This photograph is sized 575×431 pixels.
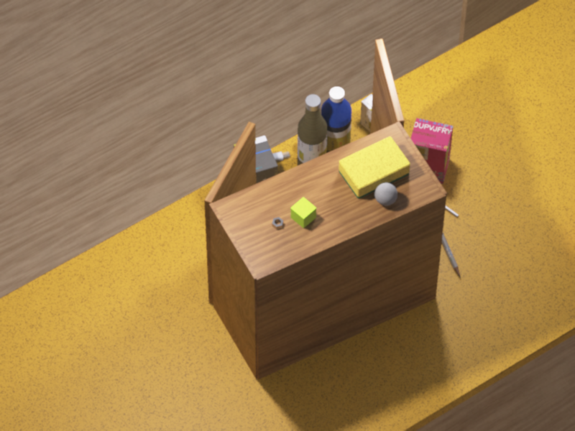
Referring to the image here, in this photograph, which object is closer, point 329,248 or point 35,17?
point 329,248

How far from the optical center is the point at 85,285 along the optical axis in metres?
5.120

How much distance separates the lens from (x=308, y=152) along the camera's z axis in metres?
5.191

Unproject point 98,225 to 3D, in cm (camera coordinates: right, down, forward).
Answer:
(-44.8, 2.5, 602.6)

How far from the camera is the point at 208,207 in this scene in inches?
188.58

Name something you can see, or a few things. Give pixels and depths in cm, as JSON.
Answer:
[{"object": "sponge", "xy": [374, 167], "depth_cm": 477.4}, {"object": "bottle", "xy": [311, 131], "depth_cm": 513.7}]

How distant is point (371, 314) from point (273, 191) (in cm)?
39.0

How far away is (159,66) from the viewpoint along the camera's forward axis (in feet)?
20.594

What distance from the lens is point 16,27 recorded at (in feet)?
20.799

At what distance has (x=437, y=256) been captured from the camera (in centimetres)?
496.6

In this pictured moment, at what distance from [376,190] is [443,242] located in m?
0.457

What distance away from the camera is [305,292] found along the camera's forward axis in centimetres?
481.4

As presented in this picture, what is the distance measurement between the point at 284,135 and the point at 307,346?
4.119ft

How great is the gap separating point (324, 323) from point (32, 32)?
168.6cm

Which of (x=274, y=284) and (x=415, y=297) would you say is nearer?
(x=274, y=284)

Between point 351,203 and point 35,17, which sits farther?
point 35,17

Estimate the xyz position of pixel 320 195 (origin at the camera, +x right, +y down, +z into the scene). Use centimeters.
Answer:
(6.2, -3.9, 478.3)

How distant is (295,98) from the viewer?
6227 mm
